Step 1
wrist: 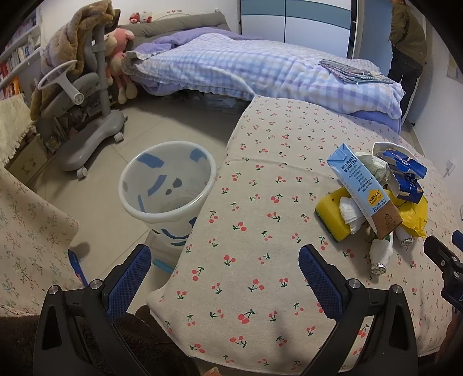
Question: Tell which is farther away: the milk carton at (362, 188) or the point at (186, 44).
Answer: The point at (186, 44), it's more distant.

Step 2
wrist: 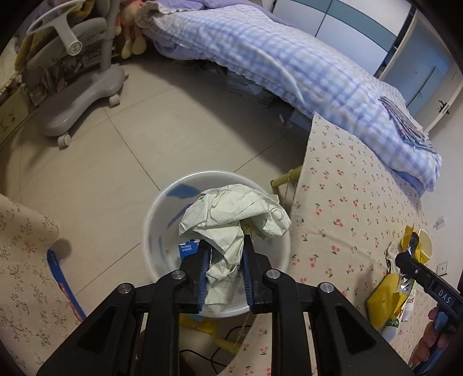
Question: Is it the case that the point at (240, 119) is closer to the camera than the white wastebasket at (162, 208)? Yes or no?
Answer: no

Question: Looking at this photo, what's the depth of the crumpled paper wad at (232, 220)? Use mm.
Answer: Roughly 95 mm from the viewpoint.

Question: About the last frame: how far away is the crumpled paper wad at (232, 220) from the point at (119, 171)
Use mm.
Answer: Somewhere around 596 mm.

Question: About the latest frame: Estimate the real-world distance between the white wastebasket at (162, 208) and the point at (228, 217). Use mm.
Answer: Straight line: 151 mm.

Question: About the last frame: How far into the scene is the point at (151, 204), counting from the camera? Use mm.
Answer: The camera is 203 mm from the point at (151, 204).

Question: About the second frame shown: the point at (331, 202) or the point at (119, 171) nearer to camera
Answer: the point at (331, 202)

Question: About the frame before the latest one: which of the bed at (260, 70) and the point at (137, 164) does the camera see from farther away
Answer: The bed at (260, 70) is farther.

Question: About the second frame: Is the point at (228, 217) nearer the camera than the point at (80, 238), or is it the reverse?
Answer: I'd say the point at (228, 217).

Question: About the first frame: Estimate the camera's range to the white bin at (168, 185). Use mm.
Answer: I'd estimate 445 mm.

